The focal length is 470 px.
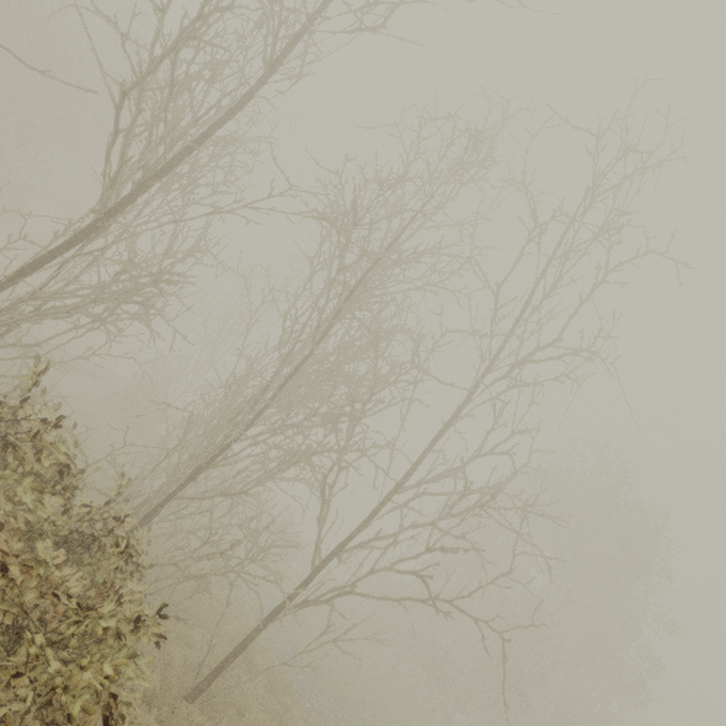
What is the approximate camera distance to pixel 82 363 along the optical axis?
27145 millimetres

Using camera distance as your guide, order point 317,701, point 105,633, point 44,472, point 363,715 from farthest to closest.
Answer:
point 363,715 → point 317,701 → point 44,472 → point 105,633

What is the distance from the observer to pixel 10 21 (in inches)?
866

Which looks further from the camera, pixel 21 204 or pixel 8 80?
pixel 21 204

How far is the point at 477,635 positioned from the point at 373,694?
10.7 m

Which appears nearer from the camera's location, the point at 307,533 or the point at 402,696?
the point at 402,696

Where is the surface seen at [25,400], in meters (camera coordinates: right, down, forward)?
(-3.60, 0.44, 5.20)

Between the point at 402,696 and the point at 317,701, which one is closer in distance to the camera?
the point at 317,701

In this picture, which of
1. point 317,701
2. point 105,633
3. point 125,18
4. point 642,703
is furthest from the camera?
point 125,18

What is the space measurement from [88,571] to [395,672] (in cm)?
2558

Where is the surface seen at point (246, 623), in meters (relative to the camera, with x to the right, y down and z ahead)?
(-3.45, 7.88, 13.69)

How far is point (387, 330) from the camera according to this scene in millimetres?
12090

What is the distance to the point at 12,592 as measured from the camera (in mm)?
4101

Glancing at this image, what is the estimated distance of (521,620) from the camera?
2228cm

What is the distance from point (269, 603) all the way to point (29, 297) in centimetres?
1641

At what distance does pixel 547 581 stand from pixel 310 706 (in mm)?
19847

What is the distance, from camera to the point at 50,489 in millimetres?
5790

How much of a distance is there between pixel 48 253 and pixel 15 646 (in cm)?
498

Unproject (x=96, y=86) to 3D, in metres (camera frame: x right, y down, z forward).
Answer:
(-13.24, -13.72, 25.27)

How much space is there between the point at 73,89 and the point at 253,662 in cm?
2659

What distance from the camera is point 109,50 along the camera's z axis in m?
29.5

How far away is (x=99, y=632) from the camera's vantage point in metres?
4.12
